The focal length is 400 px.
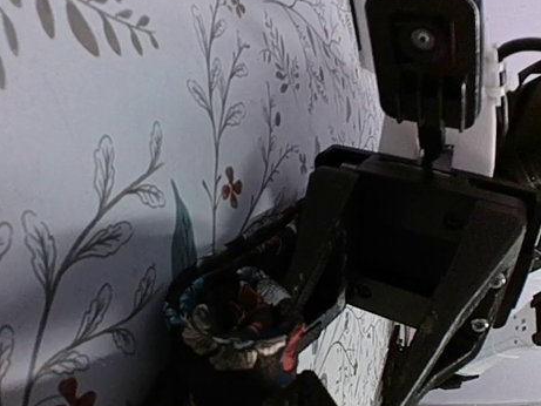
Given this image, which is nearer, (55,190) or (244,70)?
(55,190)

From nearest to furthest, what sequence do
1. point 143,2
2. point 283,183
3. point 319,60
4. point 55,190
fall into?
point 55,190 → point 143,2 → point 283,183 → point 319,60

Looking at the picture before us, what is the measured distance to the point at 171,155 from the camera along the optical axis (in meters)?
0.104

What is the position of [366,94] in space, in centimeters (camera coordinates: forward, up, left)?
(47.5, 13.3, -12.1)

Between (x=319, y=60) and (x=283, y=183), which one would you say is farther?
(x=319, y=60)

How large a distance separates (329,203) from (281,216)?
0.064ft

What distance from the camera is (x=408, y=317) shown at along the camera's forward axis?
16.2 cm

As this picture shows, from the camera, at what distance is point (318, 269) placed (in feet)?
0.426

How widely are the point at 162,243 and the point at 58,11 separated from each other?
0.200 ft

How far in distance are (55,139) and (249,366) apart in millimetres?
57

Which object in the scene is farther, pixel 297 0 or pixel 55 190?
pixel 297 0

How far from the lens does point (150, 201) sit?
0.095 meters

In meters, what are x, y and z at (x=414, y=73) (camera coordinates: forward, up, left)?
(0.117, 0.040, -0.046)

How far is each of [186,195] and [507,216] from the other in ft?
0.338

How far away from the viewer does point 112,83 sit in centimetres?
8.3

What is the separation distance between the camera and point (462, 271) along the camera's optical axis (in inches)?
4.31

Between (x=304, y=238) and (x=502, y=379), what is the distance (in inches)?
35.47

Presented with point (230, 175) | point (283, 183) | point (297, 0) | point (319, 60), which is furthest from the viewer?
point (319, 60)

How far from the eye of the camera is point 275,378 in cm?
7.4

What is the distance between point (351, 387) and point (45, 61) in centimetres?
34.2

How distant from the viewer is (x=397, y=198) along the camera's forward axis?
15.0 cm

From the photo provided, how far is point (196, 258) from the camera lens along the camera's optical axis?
0.374 ft

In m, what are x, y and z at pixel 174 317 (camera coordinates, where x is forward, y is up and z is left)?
(0.084, -0.025, 0.021)
